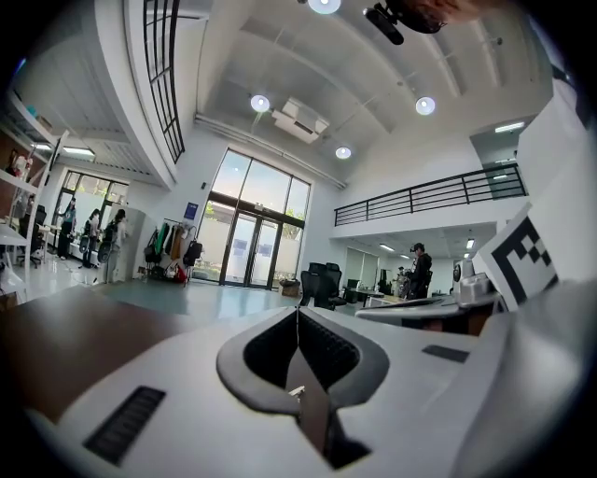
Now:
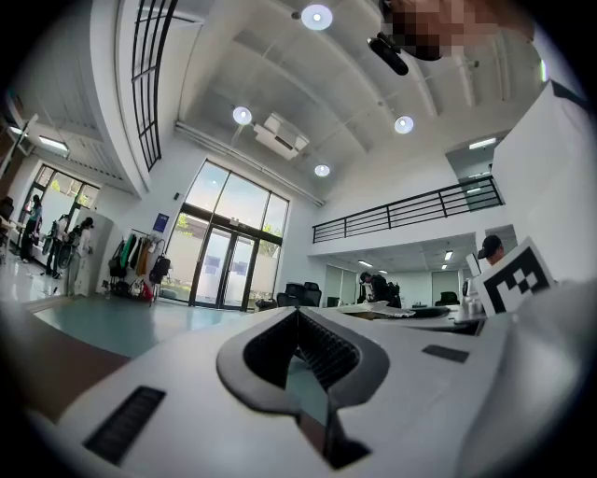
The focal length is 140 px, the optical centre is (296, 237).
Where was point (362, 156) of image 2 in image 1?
[384, 137]
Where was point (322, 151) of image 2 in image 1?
[342, 133]
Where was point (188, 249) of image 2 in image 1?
[217, 234]
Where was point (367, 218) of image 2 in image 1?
[389, 202]
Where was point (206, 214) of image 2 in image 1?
[232, 200]
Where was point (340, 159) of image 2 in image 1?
[361, 140]
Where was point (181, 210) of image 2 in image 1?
[208, 198]
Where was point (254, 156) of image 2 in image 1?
[274, 142]
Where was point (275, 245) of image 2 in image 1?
[298, 227]
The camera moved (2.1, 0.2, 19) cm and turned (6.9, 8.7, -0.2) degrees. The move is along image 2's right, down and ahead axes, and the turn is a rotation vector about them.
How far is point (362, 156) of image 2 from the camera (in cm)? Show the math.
In image 1: (384, 137)
Lens distortion: too large to triangulate
Depth: about 504.8 cm
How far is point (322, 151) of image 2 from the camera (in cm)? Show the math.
In image 1: (342, 133)
Lens distortion: too large to triangulate
Depth: about 508.9 cm
